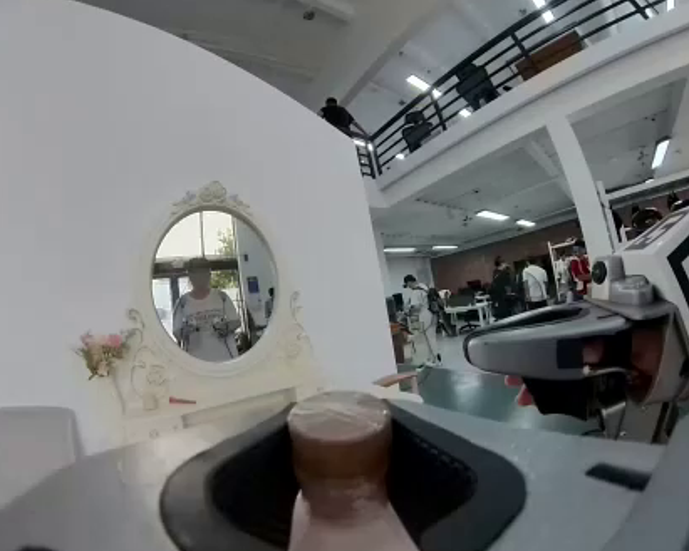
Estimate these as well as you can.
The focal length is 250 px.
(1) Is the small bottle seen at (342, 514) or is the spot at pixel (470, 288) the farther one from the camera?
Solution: spot at pixel (470, 288)
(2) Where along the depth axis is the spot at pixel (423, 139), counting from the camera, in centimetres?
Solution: 354.2
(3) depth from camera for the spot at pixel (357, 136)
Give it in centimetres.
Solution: 380.8
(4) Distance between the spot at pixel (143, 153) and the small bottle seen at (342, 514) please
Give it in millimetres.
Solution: 1151
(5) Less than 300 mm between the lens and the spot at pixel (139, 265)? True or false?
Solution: False
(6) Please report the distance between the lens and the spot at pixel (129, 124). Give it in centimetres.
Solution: 71.7
